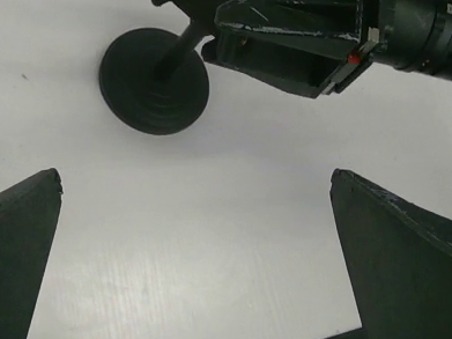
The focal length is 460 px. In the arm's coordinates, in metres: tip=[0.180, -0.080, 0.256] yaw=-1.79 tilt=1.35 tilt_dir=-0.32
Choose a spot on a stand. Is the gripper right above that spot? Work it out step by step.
Stand: at (155, 82)
Spot straight below the gripper: (68, 272)
Gap right in the image ≈ 0.058 m
Gap up in the image ≈ 0.175 m
Image right, in the arm's axes = (cos(yaw), sin(yaw)) = (cos(-1.79), sin(-1.79)) = (-0.217, -0.976)
Image up, in the arm's axes = (-sin(yaw), cos(yaw)) = (0.976, -0.217)
Move = gap right · image right + gap up · image up = 0.058 · (-0.217, -0.976) + 0.175 · (0.976, -0.217) = (0.158, -0.095) m
New position = tip + move = (0.180, -0.080) + (0.158, -0.095) = (0.338, -0.175) m
Length of the move = √(0.158² + (-0.095)²) = 0.184 m
Lined up (within 0.02 m)? 0.184 ≥ 0.02, so no
